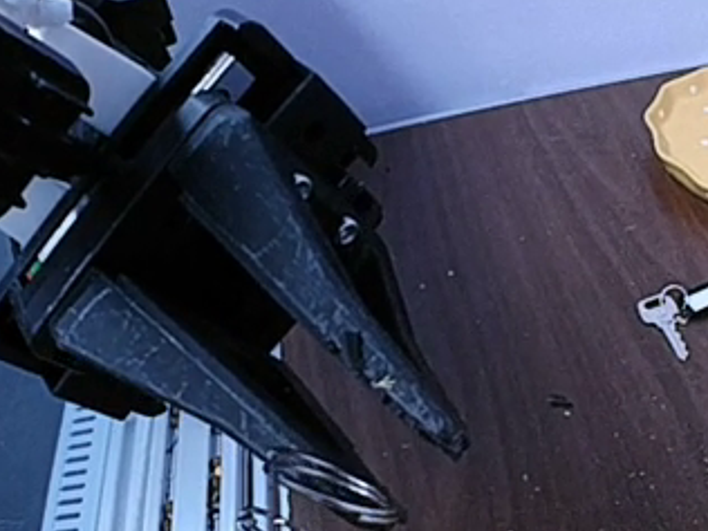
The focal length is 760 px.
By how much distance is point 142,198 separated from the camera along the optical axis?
0.157 m

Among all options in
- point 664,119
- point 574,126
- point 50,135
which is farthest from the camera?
point 574,126

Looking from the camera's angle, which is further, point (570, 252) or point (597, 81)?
point (597, 81)

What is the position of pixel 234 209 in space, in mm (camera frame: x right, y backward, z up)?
(-24, -150, 11)

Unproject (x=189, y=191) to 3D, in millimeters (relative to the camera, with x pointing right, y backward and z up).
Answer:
(-34, -154, 15)

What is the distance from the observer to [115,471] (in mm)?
448

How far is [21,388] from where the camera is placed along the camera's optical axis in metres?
0.518

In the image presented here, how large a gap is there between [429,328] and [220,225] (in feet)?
1.154

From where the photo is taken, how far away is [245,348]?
0.492 feet

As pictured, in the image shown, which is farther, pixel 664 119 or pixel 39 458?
pixel 664 119

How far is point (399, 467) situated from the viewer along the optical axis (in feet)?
1.371

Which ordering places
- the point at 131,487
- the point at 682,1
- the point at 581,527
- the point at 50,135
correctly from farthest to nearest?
1. the point at 682,1
2. the point at 131,487
3. the point at 581,527
4. the point at 50,135

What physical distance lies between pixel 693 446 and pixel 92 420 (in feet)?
1.238

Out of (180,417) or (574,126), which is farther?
(574,126)

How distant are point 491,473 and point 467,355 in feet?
0.288

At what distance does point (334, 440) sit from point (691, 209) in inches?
18.21

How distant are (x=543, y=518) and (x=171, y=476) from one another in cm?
22.1

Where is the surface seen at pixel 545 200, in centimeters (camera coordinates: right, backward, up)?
(14.4, -56.0, 4.9)

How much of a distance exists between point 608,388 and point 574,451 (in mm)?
48

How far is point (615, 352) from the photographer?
0.444 meters

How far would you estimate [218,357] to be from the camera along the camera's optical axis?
145 millimetres

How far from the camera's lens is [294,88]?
0.614 ft

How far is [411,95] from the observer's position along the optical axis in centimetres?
74.4
